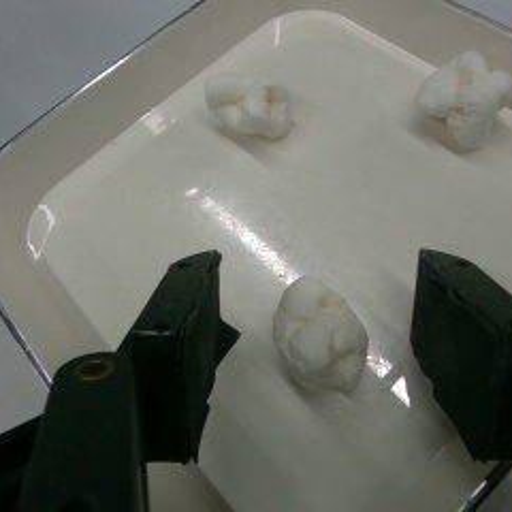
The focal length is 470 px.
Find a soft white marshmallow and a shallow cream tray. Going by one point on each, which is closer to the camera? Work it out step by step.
Soft white marshmallow: at (318, 329), depth ≈ 9.9 cm
Shallow cream tray: at (124, 186), depth ≈ 14.7 cm
Comparison: 9.9 < 14.7
Closer: soft white marshmallow
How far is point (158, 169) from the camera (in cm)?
14.7
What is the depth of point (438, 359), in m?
0.084
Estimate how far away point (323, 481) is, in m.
0.101
